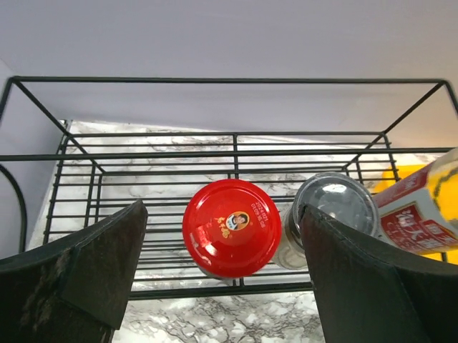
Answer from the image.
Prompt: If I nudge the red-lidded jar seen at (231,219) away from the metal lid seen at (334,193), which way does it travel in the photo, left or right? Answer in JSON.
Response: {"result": "left"}

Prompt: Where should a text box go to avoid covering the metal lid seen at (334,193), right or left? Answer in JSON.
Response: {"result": "left"}

